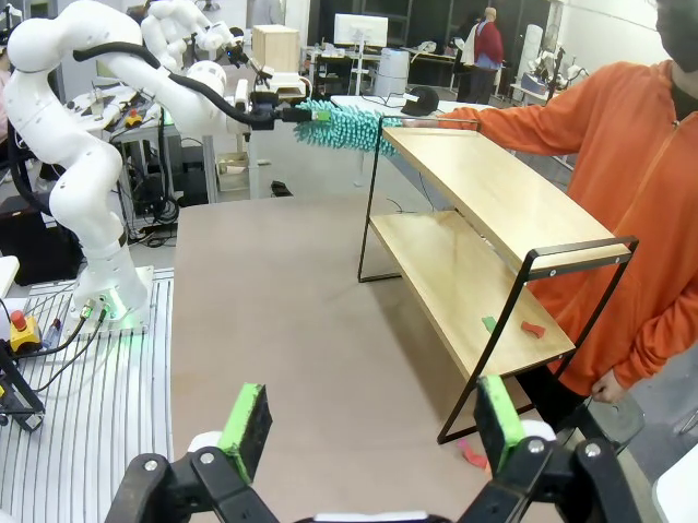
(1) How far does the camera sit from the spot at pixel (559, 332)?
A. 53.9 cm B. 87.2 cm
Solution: A
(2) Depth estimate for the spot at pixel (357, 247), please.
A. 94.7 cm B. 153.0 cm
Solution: A
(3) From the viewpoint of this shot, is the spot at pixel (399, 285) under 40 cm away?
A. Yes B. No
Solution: B
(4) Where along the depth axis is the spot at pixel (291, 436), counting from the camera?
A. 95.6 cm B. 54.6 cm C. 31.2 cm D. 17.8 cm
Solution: B
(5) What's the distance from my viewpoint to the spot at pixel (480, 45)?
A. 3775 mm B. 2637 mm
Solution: A
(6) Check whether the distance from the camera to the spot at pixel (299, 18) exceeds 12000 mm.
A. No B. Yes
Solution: A
